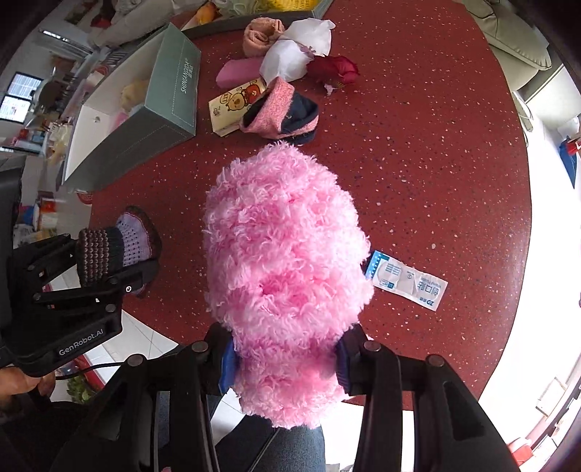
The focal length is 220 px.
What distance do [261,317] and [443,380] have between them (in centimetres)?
7.4

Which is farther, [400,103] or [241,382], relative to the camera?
[400,103]

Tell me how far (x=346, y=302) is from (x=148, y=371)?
0.281ft

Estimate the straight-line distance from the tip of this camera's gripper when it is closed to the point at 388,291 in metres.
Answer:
0.130

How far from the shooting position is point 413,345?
0.652 ft

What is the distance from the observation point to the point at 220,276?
0.094 metres

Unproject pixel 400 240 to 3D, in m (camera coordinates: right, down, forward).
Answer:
(0.116, -0.007, 0.203)

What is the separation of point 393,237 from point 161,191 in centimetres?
31.4

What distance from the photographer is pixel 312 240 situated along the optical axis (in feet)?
0.298

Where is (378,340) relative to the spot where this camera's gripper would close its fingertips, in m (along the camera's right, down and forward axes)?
(0.100, 0.062, 0.081)

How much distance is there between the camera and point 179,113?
0.722ft

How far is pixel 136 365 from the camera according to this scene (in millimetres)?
60

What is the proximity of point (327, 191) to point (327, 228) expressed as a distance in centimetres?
1.8

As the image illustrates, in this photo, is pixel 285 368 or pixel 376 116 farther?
pixel 376 116

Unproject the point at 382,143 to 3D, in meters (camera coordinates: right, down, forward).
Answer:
(0.103, -0.111, 0.203)

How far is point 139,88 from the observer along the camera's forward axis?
0.261 meters

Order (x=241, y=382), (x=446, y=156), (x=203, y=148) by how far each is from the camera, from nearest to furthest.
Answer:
1. (x=241, y=382)
2. (x=446, y=156)
3. (x=203, y=148)

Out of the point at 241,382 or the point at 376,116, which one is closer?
the point at 241,382

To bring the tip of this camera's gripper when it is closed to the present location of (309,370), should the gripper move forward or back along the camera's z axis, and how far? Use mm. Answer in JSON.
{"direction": "back", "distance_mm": 43}

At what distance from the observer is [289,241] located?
89mm

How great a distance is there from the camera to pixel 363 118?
0.206 m

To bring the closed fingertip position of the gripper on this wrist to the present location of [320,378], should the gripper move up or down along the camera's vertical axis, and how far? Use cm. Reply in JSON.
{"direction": "down", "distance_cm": 2.2}

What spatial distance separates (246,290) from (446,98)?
12.04 inches

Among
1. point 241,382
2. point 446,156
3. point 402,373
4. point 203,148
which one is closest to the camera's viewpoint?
point 402,373

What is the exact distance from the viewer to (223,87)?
0.240 meters

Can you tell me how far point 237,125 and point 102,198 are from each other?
345 mm

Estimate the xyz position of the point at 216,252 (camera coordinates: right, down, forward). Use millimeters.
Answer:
(-31, 2, 98)
